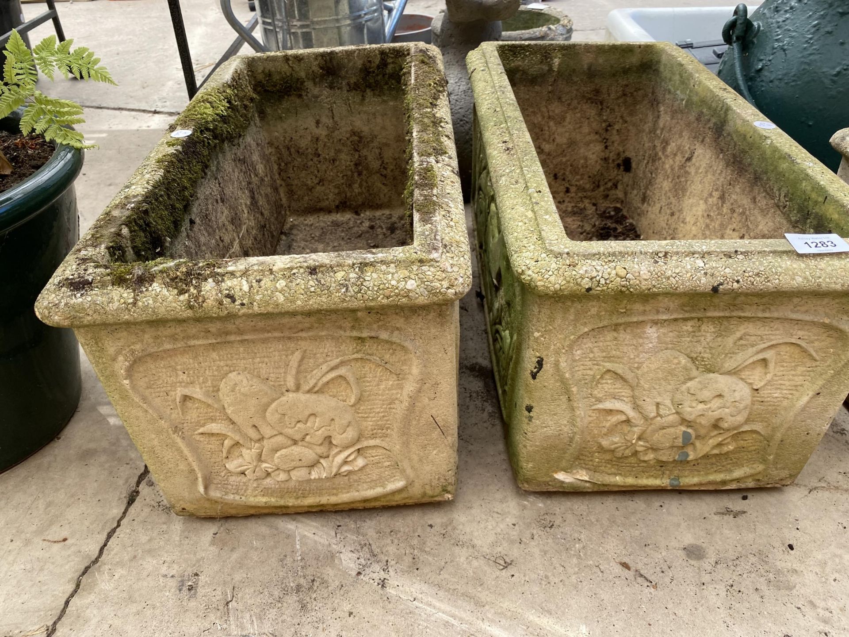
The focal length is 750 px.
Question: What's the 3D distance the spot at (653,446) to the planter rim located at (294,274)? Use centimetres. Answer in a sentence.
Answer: They're about 41.6 cm apart.

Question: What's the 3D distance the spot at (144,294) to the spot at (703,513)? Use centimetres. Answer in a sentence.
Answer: They're about 62.2 cm apart.

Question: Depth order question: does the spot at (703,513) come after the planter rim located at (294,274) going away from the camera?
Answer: yes

